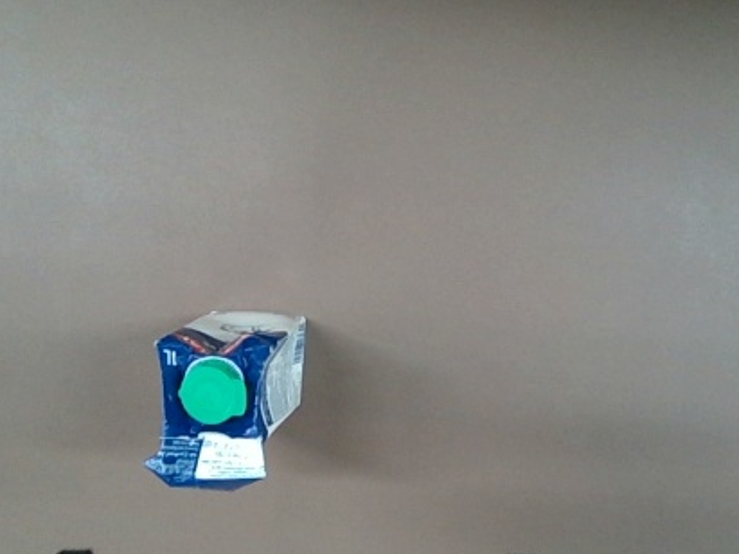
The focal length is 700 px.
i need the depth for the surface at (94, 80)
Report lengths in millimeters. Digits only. 532
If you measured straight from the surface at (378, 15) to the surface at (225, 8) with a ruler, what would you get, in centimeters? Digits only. 11.5
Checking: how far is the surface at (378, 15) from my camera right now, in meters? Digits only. 0.534
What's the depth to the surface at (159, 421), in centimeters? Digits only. 54.0
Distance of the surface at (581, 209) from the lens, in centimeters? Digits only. 54.1
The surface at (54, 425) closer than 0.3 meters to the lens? No
